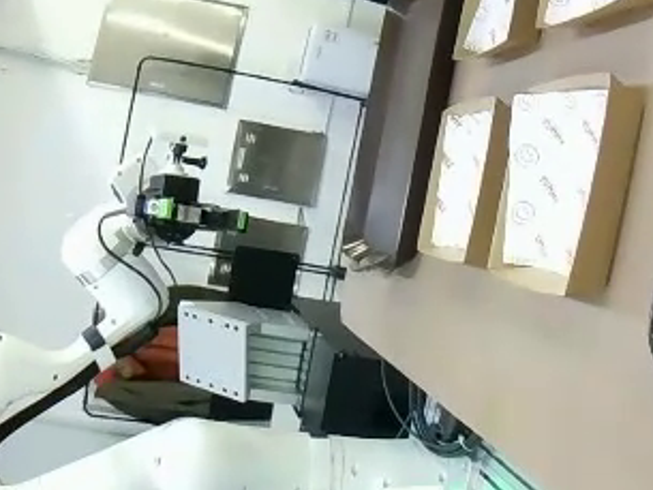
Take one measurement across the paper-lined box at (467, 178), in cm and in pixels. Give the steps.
Actual size ≈ 14.8 cm
Edges: (452, 259), (482, 99)
Size in the image = √((482 − 452)² + (259 − 99)²) = 163 px
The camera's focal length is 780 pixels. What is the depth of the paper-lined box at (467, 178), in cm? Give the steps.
Distance from the camera = focal length × actual size ÷ size in the image = 780 × 14.8 ÷ 163 = 70.8 cm
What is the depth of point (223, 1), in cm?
404.9
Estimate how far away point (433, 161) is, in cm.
84.2
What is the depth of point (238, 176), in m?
4.204
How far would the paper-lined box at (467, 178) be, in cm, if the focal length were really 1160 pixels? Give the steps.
Distance from the camera = focal length × actual size ÷ size in the image = 1160 × 14.8 ÷ 163 = 105.3 cm
